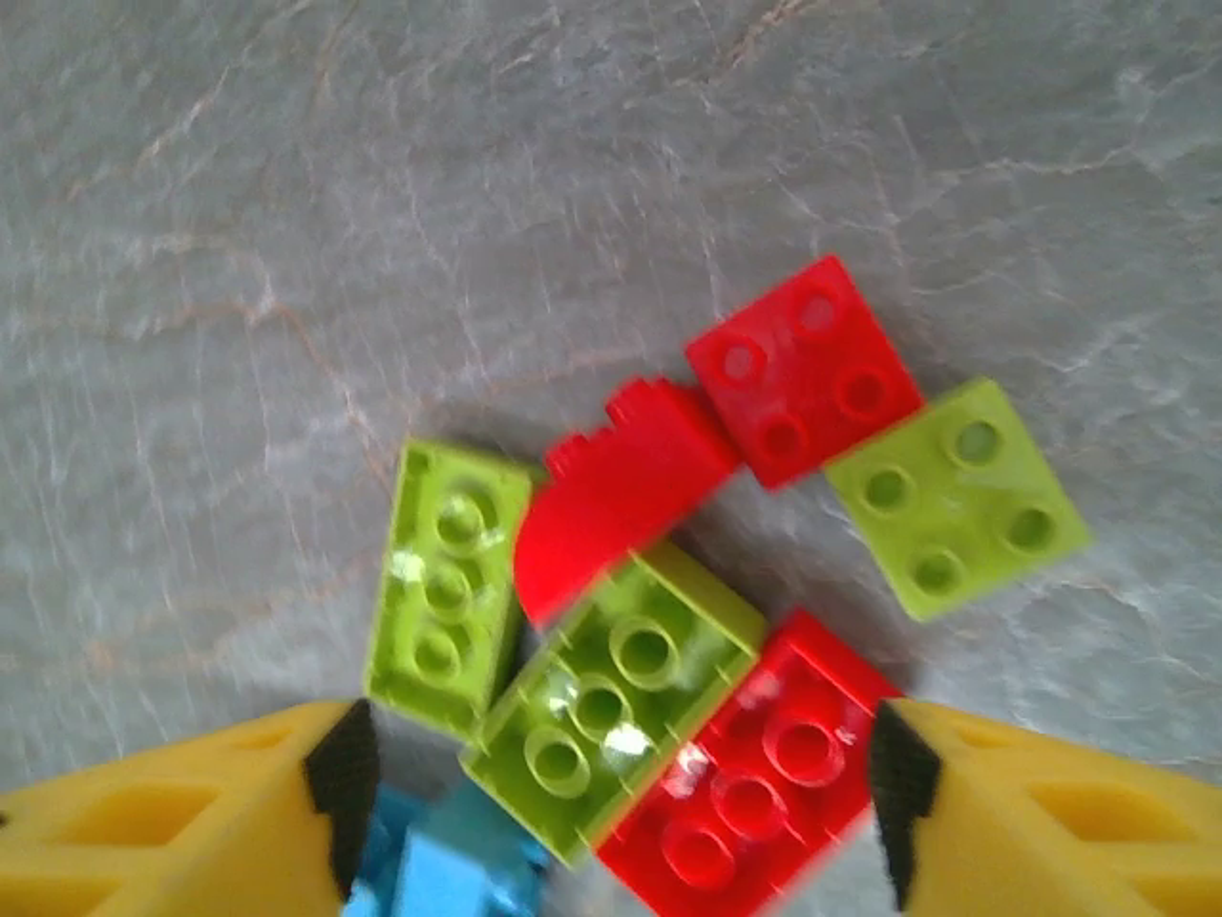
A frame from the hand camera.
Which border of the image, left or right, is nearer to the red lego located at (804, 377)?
right
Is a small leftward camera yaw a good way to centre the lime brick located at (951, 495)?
no
